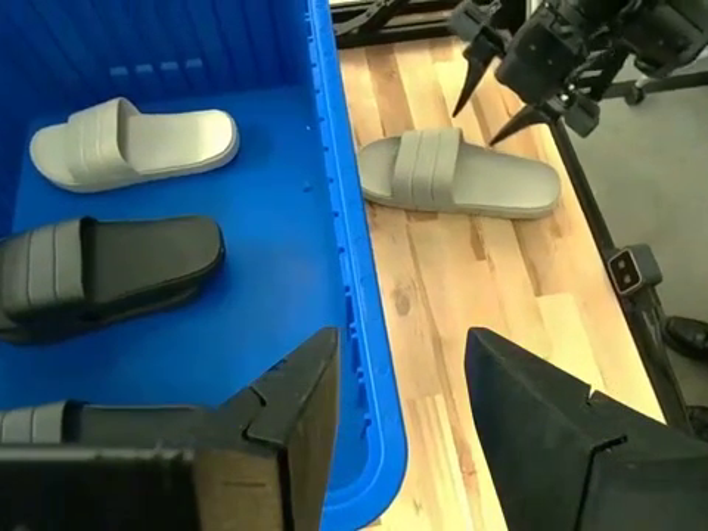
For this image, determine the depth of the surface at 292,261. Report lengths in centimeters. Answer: 57.3 cm.
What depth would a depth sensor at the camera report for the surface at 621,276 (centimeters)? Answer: 52.8 cm.
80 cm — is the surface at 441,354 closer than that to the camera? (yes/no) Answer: Yes.
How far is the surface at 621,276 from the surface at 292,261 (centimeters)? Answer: 37.8 cm.
